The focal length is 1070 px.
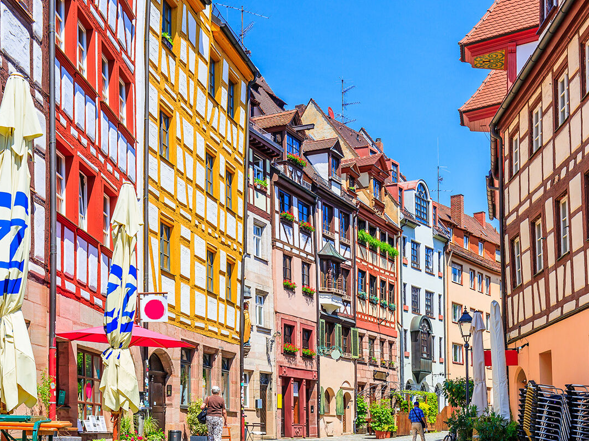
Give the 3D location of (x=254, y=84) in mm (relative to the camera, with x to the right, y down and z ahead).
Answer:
(-1348, -4640, 36538)

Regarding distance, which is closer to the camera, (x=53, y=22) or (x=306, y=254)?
(x=53, y=22)

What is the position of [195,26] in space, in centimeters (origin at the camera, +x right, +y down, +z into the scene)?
(-275, -539, 2981)

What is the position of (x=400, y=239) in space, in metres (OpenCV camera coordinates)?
(5.36, 0.97, 54.35)

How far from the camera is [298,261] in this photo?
4048cm

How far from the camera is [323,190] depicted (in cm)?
4288

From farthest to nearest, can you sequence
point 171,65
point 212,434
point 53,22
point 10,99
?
point 171,65 > point 212,434 > point 53,22 > point 10,99

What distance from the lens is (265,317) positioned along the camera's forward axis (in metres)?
37.2

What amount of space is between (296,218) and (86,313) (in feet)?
69.5

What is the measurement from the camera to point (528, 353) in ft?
77.2

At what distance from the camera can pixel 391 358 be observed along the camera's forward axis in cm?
5165

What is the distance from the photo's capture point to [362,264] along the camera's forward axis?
47995mm

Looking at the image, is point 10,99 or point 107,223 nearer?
point 10,99

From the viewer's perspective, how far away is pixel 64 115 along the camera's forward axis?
18657 millimetres

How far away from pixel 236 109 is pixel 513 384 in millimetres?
13213

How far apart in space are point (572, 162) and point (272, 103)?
28.6 m

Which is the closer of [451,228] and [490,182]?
[490,182]

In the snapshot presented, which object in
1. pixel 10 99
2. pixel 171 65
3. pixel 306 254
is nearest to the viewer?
pixel 10 99

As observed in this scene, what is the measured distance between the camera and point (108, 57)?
2243 centimetres

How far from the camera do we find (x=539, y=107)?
2258cm

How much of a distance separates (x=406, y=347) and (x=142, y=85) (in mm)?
31830

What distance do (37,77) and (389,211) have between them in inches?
1494

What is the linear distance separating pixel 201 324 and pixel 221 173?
198 inches
